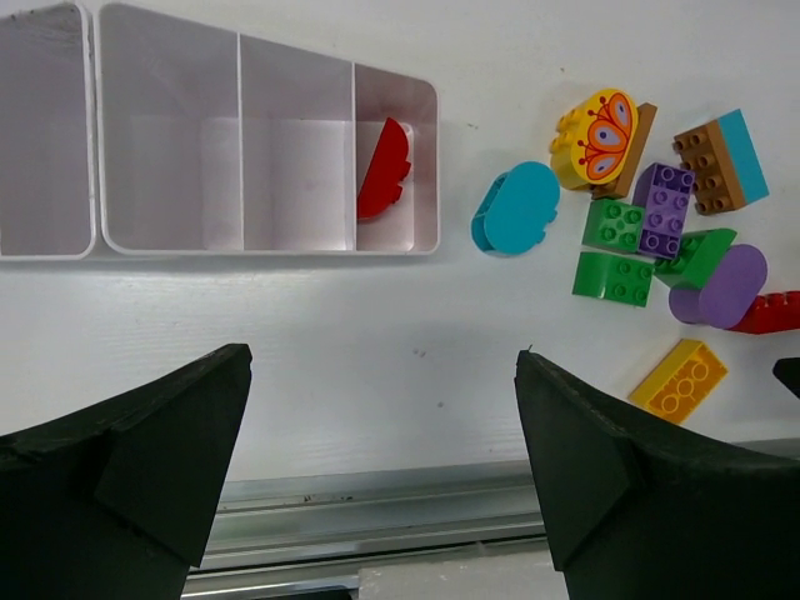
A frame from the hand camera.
(1) how much distance between gripper fingers and the red lego seen at (x=381, y=190)
Give it in inches.
Solution: About 6.8 in
(2) How far ahead of your fingertips is the orange butterfly brick seen at (x=590, y=149), counting only the way the gripper faces, in inches?
Solution: About 7.8 in
(3) How far must the jaws travel forward to reach the level of the white plastic divided tray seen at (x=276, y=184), in inches?
Solution: About 7.1 in
(4) Check whether the white plastic divided tray lies right of the TCP.
Solution: No
